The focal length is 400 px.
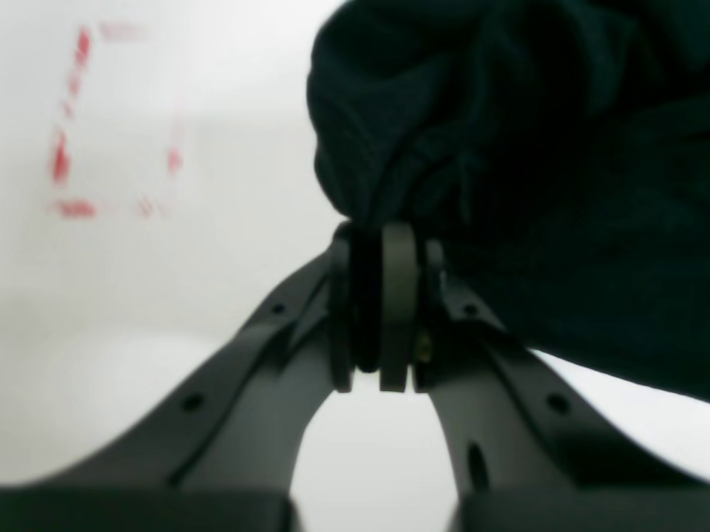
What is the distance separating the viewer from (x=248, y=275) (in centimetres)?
24.4

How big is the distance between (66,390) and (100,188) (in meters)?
0.125

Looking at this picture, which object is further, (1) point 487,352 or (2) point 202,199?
(2) point 202,199

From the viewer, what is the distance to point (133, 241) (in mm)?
256

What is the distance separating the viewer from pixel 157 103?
288mm

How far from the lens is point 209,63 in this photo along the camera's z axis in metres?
0.295

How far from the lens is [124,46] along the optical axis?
30.7 cm

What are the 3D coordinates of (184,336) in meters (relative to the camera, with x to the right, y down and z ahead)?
(-0.097, 0.040, 0.235)

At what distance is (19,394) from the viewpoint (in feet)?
0.765

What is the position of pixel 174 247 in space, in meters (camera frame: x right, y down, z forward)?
(-0.110, -0.011, 0.253)

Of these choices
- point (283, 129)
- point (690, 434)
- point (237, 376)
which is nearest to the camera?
point (237, 376)

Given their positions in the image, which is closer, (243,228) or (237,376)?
(237,376)

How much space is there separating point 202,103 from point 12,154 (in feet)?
0.431

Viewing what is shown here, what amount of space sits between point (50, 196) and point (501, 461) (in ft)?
1.021

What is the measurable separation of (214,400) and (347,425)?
16.6cm

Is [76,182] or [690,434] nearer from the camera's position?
[690,434]

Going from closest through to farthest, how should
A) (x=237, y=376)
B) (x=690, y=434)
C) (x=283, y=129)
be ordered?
(x=237, y=376), (x=690, y=434), (x=283, y=129)

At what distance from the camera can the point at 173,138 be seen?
10.92 inches

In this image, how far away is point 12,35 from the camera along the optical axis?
1.051ft

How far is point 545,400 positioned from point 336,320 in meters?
0.044

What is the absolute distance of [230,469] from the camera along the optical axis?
6.1cm

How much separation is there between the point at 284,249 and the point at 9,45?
10.92 inches

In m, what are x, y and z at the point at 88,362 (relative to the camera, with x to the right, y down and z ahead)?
(-0.150, 0.055, 0.235)
